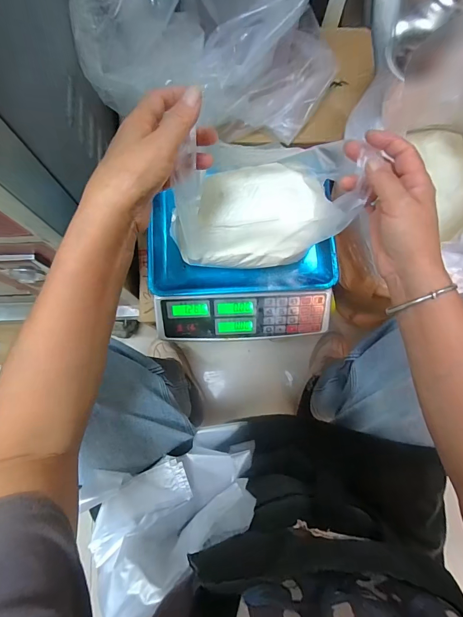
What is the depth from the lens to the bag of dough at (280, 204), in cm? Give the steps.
Opposite edges: (174, 203), (365, 201)
True size across the line of sight ≈ 23.1 cm
Size in the image = √((365 - 174)² + (203 - 201)²) = 191 px
Focal length ≈ 350 px
Depth = focal length × true size / size in the image = 350 × 23.1 / 191 = 42.3 cm
